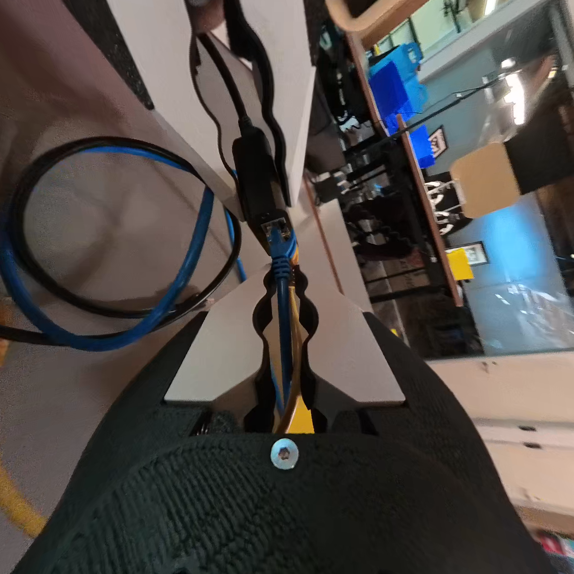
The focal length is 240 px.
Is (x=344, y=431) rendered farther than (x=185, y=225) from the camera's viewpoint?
No

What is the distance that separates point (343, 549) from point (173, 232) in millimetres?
242

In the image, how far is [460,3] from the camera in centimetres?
390.4

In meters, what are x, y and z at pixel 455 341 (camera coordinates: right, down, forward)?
(2.444, 0.792, 3.494)

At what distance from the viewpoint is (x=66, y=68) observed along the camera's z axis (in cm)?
18.9

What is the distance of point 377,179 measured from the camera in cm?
373.5

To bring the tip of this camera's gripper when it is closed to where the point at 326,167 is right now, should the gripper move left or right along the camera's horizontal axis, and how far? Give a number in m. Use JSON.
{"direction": "right", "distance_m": 0.095}

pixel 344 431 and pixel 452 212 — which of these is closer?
pixel 344 431

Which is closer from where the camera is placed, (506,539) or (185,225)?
(506,539)

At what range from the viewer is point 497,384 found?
10.776 feet

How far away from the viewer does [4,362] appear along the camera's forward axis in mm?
128

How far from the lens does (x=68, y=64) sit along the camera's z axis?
190 millimetres

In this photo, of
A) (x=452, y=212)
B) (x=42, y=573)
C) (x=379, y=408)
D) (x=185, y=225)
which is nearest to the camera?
(x=42, y=573)

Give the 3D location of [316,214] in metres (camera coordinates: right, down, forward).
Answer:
(0.062, -0.153, 0.511)

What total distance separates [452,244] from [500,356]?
1600 millimetres

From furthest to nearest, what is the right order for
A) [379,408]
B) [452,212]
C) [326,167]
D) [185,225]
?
[452,212] → [326,167] → [185,225] → [379,408]

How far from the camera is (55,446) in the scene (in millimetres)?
135

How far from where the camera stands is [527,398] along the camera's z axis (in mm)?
3146

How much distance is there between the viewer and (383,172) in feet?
7.838

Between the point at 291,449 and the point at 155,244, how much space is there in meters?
0.210

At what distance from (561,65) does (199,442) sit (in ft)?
14.752

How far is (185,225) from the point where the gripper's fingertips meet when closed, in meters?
0.142

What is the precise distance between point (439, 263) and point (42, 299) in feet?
5.740

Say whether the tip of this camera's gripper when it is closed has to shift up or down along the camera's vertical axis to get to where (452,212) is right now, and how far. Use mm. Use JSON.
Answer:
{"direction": "up", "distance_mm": 514}

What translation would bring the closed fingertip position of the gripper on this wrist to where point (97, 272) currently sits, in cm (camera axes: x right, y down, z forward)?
(-13.5, 0.3, 1.8)

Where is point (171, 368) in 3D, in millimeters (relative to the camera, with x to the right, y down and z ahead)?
(-35, 25, 73)

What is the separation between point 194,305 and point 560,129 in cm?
163.6
